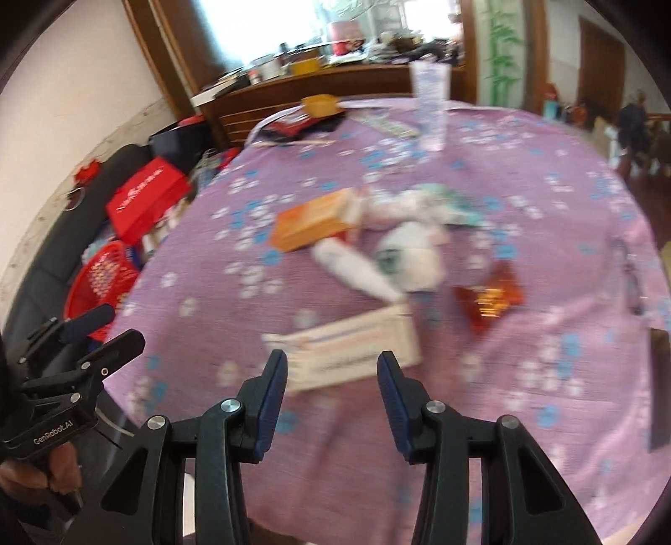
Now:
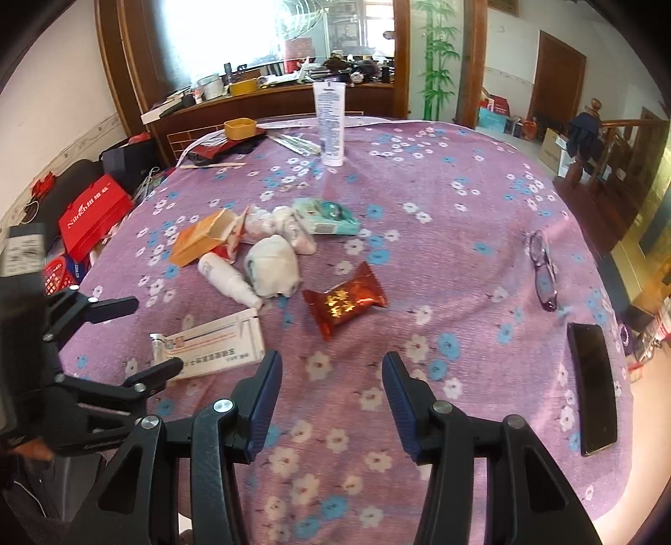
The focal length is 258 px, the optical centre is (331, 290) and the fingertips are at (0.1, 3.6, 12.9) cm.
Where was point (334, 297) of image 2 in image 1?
[485, 295]
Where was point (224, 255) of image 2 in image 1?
[350, 242]
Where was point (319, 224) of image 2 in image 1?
[452, 214]
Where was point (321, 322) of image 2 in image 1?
[473, 321]
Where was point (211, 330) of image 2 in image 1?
[347, 330]
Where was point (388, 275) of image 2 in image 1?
[519, 272]
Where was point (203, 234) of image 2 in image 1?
[327, 216]
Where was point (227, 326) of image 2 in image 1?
[369, 325]
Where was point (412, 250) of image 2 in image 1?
[532, 247]
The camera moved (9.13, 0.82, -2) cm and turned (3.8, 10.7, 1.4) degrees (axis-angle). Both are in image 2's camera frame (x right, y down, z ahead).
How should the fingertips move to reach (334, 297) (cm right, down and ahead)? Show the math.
Match in image 1: (485, 295)
Lens distortion: too large to triangulate
Depth by eye ≈ 22.6 cm
Right of the camera = (x - centre x) * depth / focal length = (334 - 331) * 22.6 / 258 = 0.3 cm
Down from the camera = (y - centre y) * depth / focal length = (297 - 290) * 22.6 / 258 = 0.6 cm
From the fingertips = (right, down, depth) - fingertips = (0.3, 0.6, 22.6) - (0.1, 3.6, 12.9) = (0.2, -3.0, 9.7) cm
Between the fingers? no
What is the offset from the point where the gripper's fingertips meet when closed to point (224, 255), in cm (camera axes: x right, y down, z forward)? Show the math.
Match in image 1: (350, 242)
Lens distortion: too large to triangulate
Depth by eye ≈ 28.7 cm
Right of the camera ≈ -12.8 cm
Down from the camera ≈ -4.1 cm
From the fingertips = (right, down, depth) - fingertips = (-12.8, -4.1, 28.7) - (0.1, 3.6, 12.9) = (-12.9, -7.7, 15.8) cm
Between the fingers? no
